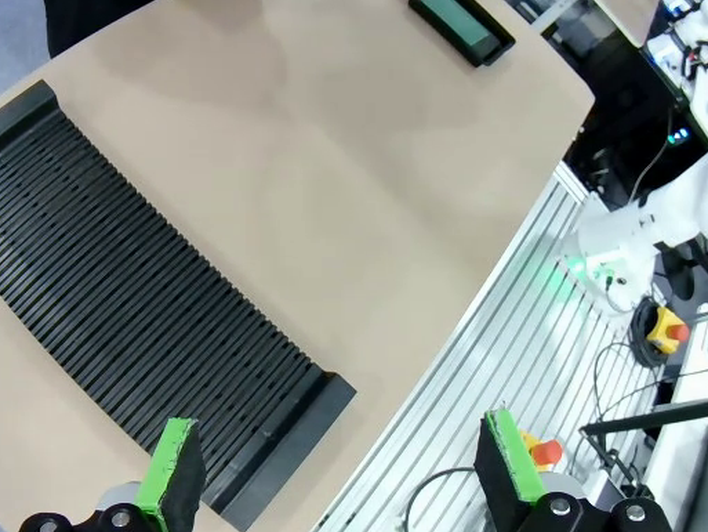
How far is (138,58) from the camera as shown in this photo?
0.56 metres

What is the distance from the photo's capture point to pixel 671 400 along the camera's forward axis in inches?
39.61

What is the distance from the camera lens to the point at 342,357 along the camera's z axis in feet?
1.78

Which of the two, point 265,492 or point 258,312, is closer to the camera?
point 265,492

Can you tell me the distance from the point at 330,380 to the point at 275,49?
45.1cm

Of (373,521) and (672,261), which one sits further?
(672,261)

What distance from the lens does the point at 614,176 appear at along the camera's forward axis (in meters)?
2.51

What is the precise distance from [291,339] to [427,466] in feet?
1.10

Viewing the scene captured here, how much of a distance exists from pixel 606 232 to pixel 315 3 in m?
0.71

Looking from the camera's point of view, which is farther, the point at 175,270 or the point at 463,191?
the point at 463,191

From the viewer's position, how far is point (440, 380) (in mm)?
764

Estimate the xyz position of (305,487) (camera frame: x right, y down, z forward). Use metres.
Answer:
(-0.049, 0.227, 0.479)

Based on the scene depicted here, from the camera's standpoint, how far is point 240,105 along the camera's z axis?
59.2 centimetres

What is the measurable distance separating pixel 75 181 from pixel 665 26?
2439mm

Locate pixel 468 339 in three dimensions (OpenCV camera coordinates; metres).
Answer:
(0.190, 0.120, 0.809)

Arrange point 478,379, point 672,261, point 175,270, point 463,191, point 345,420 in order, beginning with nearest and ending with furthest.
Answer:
1. point 175,270
2. point 345,420
3. point 463,191
4. point 478,379
5. point 672,261

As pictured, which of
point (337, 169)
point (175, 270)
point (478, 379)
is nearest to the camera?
point (175, 270)

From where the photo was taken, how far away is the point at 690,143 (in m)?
2.45

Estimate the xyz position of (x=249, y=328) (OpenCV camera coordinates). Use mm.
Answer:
(-105, 62, 489)

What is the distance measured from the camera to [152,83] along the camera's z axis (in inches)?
21.75

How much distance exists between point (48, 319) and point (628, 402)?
3.488 feet

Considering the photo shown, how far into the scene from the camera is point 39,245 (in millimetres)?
425

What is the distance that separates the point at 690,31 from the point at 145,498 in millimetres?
2083
